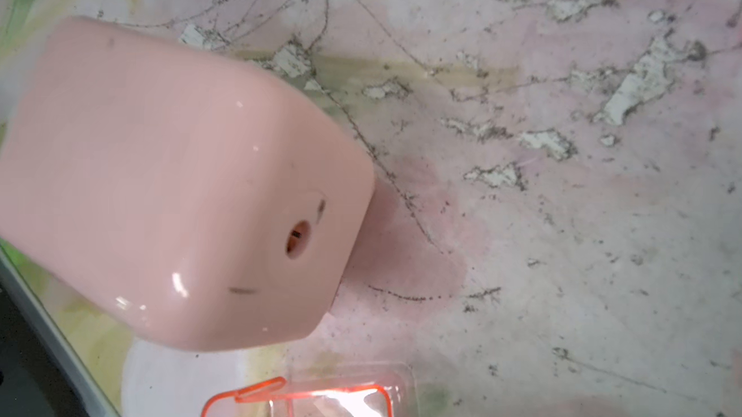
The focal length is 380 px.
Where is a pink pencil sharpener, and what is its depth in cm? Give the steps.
Pixel: (178, 183)
Edge pixels: (128, 325), (228, 57)
Apparent span = √((228 − 128)² + (325 − 57)²) = 286 px
Physical span ≈ 5.0 cm
Depth = focal length × physical span ÷ apparent span = 380 × 5.0 ÷ 286 = 6.6 cm
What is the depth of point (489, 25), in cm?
13.8
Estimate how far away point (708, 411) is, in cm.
11.1
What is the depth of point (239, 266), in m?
0.070
